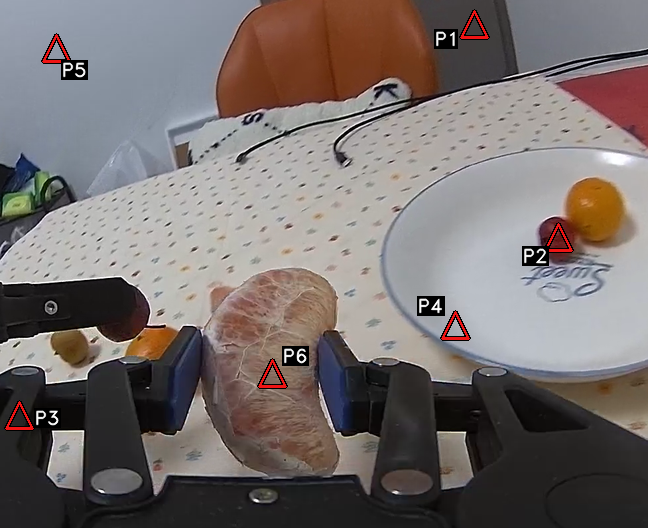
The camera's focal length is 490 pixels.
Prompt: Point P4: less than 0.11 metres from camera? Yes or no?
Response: no

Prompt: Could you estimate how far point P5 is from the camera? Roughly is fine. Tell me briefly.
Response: Maybe 1.6 metres.

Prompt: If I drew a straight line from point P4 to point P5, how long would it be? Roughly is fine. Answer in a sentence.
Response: It comes to 1.9 metres.

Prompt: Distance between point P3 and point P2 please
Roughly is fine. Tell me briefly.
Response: About 0.3 metres, straight-line.

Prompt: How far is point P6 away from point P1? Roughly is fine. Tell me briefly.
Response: Straight line: 1.8 metres.

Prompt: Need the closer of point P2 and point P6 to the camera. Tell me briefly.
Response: Looks like point P6.

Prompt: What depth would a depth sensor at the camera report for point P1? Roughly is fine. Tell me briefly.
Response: Estimated at 1.6 metres.

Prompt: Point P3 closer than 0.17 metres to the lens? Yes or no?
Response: yes

